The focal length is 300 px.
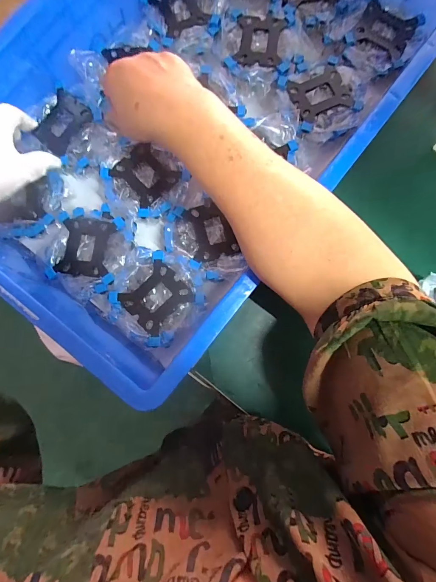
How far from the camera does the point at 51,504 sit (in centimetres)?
25.7

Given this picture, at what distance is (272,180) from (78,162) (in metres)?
0.282

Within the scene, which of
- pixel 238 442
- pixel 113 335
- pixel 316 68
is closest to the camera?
pixel 238 442

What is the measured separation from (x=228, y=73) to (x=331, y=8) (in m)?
0.173

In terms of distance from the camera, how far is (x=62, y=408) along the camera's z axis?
1172mm

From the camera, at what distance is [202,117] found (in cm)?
24.8

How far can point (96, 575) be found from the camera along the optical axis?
7.74 inches

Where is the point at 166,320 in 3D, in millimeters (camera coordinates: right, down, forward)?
(-63, 36, 363)

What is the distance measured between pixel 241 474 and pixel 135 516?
3.70 inches

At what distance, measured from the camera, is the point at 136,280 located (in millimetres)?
371

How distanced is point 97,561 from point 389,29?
660 mm

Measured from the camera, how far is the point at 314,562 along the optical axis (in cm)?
16.5

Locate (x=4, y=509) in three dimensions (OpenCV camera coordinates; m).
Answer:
(-0.166, 0.169, 0.232)

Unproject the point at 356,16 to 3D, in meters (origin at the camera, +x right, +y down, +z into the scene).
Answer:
(0.190, -0.377, 0.410)

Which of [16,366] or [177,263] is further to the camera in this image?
[16,366]

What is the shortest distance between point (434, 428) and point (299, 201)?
176mm

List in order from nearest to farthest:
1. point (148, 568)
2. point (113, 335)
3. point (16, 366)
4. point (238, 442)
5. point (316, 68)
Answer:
point (148, 568) → point (238, 442) → point (113, 335) → point (316, 68) → point (16, 366)

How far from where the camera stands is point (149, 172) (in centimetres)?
39.2

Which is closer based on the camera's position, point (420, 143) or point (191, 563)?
point (191, 563)

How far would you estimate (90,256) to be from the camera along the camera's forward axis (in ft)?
1.242

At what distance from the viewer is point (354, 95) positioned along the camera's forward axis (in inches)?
15.69

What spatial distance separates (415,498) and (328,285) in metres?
0.143

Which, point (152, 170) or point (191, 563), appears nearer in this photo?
point (191, 563)
